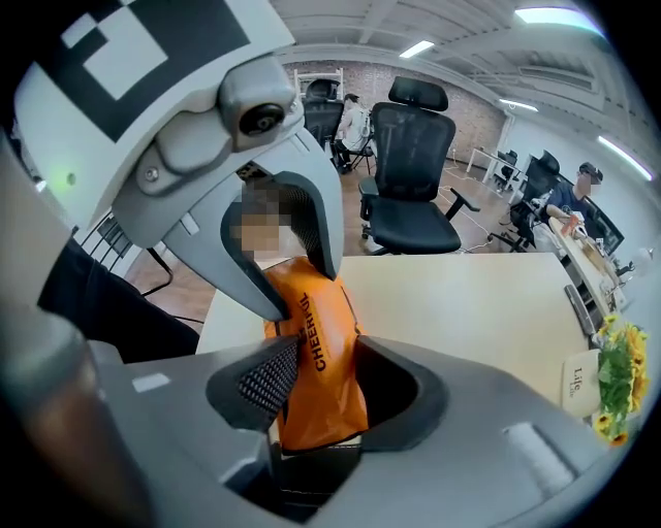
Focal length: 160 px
The spot at (359, 219) closer than the spot at (228, 273)?
No.
Which object, the spot at (391, 132) or the spot at (226, 253), has more distance to the camera?
spot at (391, 132)
What's the distance between the spot at (354, 179) and the packet at (316, 351) (cm)? Digits only.
258.0
Work out which of the packet at (316, 351) and the spot at (354, 179) is closer to the camera.
packet at (316, 351)
